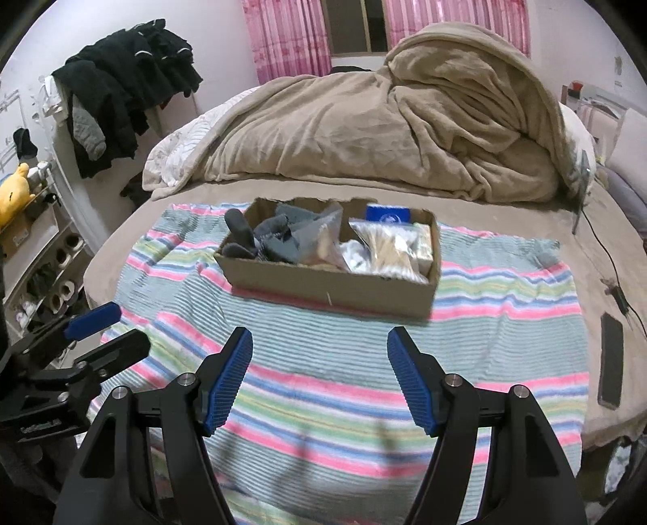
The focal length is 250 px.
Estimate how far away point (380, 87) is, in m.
0.522
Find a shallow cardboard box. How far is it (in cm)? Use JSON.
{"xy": [336, 289], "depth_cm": 25.7}
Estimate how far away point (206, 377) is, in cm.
7.8
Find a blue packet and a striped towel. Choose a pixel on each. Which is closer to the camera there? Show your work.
Blue packet: at (387, 215), depth: about 29.3 cm
Striped towel: at (324, 355), depth: about 25.3 cm
Depths: 25.3 < 29.3
Closer to the camera: striped towel
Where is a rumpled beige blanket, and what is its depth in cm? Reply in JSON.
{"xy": [404, 129], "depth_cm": 44.2}
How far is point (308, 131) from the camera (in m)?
0.497
